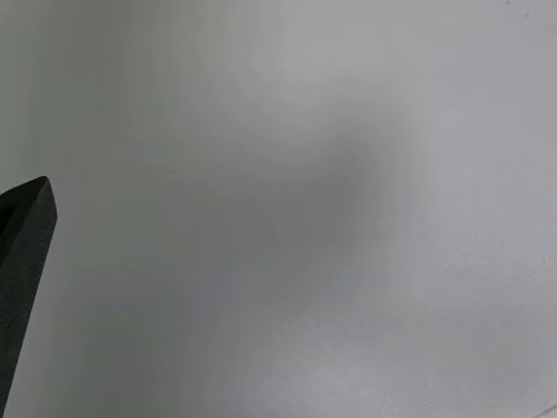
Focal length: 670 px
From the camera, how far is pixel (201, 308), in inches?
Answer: About 9.0 inches
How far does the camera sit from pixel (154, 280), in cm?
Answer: About 23.1 centimetres
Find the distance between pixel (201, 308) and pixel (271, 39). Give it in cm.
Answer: About 9.7 centimetres
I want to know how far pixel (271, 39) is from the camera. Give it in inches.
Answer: About 9.3 inches
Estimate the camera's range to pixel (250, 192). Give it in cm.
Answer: About 23.2 centimetres
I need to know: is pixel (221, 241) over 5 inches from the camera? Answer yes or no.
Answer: Yes
